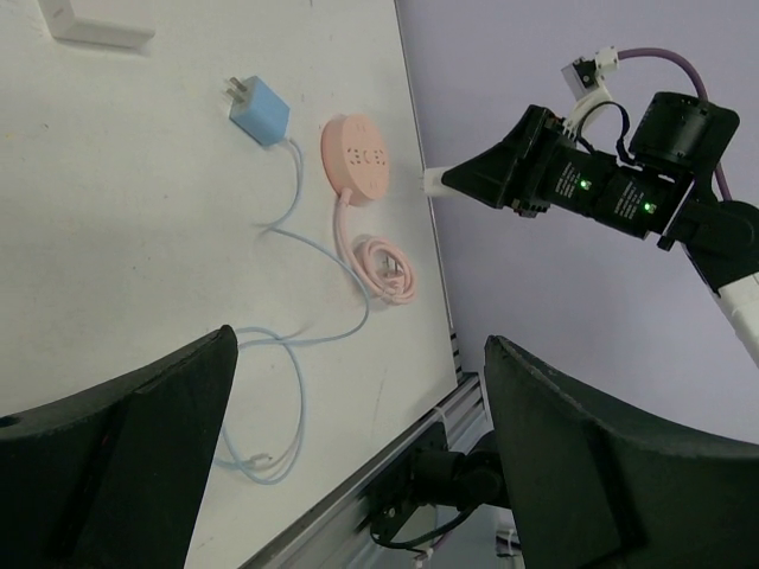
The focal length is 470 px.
Prompt: If a horizontal line sweeps up the photo from its bottom edge, which would it touch first, the white charger or the plug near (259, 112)?
1. the plug 2. the white charger
Response: 1

Prompt: Starting your eye at the white charger in the image and moving it to the plug, does your gaze move right or left?
1. right 2. left
Response: 1

Prompt: If the screen darkens row by row starting at the bottom, which of the plug or the white charger goes dark first?
1. the plug 2. the white charger
Response: 1

Prompt: From the camera's viewpoint, would 'go right of the plug' be a good hint for finding the white charger?
1. no 2. yes
Response: 1

